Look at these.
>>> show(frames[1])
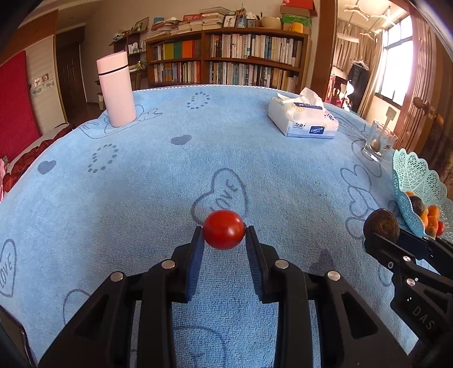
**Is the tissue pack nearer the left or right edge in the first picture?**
Right

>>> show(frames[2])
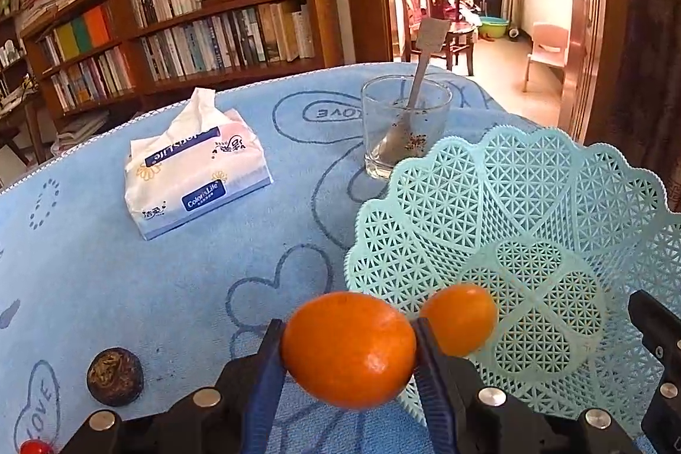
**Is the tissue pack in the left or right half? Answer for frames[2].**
Left

